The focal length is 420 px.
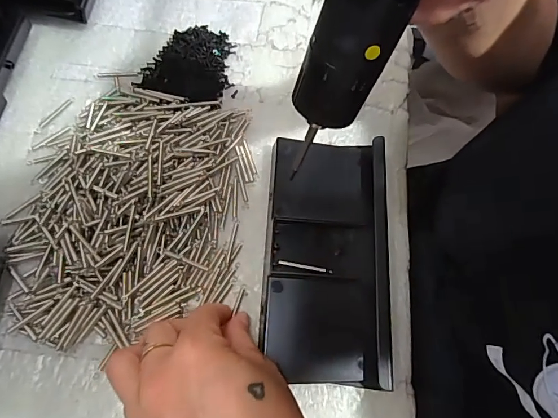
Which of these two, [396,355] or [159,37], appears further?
[159,37]

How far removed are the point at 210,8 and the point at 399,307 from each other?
0.972ft

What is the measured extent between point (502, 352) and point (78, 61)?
366 mm

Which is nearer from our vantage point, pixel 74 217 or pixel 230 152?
pixel 74 217

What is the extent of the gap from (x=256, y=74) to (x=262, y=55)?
20mm

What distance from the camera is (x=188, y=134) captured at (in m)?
0.313

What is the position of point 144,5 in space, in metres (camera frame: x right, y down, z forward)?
(-0.117, -0.177, 0.368)

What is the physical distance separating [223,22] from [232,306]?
245 mm

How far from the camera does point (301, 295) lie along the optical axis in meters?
0.273

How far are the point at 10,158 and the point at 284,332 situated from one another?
0.238 metres

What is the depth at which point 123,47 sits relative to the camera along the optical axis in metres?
0.352

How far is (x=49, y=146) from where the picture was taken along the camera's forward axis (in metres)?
0.317

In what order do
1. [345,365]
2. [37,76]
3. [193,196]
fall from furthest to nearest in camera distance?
[37,76]
[193,196]
[345,365]

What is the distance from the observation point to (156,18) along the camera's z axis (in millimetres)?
363

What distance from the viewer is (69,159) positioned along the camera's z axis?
304 mm

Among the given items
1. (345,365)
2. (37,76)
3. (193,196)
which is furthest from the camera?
(37,76)

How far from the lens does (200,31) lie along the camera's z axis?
35.9 centimetres

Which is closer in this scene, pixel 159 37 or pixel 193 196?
pixel 193 196

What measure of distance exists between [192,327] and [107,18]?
288 mm

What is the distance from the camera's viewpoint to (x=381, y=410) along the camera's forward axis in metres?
0.265

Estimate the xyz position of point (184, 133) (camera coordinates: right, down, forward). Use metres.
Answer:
(-0.070, -0.056, 0.312)

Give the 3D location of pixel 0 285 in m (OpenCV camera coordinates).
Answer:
(-0.183, 0.050, 0.277)

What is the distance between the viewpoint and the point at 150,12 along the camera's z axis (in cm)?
36.5
